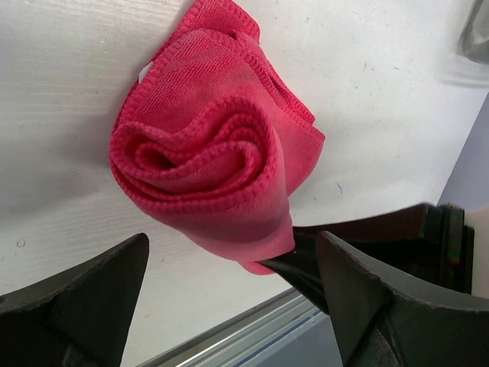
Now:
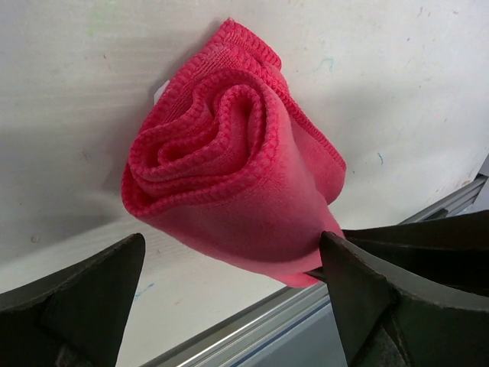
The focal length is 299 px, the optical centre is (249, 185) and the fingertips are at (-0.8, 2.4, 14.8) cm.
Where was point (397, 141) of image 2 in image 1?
[355, 173]
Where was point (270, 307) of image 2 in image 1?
[237, 328]
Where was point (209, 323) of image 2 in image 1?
[177, 341]
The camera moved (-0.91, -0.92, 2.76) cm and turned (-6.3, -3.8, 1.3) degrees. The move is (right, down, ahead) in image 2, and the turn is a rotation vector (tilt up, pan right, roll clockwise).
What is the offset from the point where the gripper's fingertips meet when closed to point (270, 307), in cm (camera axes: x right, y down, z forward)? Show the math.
Same point in image 1: (237, 328)
Lens distortion: small
Without the rotation = (237, 328) rotated by (6.3, 3.8, -1.3) degrees = (260, 289)
Shift in y = 289 - 307 = -18 px
Pixels from centre = 289 - 185 = 104 px
Depth = (focal length * move down - pixels from centre * move ahead) / shift = (299 * (-0.92) - 104 * 2.76) / (-18) = (-275.08 - 287.04) / (-18) = -562.12 / (-18) = 31.2 cm
Right of the camera = (x - centre x) * depth / focal length = (270 - 249) * 31.2 / 299 = 2.2 cm
Down from the camera = (y - centre y) * depth / focal length = (307 - 185) * 31.2 / 299 = 12.7 cm
From the fingertips = (right, down, depth) - fingertips = (2.2, 12.7, 31.2) - (-0.8, 2.4, 14.8) = (3.0, 10.3, 16.4) cm
If I closed now, would that point be between the fingertips? no
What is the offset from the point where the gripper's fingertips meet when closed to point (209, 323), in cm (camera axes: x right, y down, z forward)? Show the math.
Same point in image 1: (177, 341)
Lens distortion: small
Without the rotation = (177, 341) rotated by (6.3, 3.8, -1.3) degrees = (204, 301)
Shift in y = 301 - 323 = -22 px
Pixels from centre = 301 - 185 = 116 px
Depth = (focal length * move down - pixels from centre * move ahead) / shift = (299 * (-0.92) - 116 * 2.76) / (-22) = (-275.08 - 320.16) / (-22) = -595.24 / (-22) = 27.1 cm
Right of the camera = (x - centre x) * depth / focal length = (209 - 249) * 27.1 / 299 = -3.6 cm
Down from the camera = (y - centre y) * depth / focal length = (323 - 185) * 27.1 / 299 = 12.5 cm
From the fingertips = (right, down, depth) - fingertips = (-3.6, 12.5, 27.1) - (-0.8, 2.4, 14.8) = (-2.8, 10.1, 12.3) cm
If I closed now, would that point be between the fingertips? no
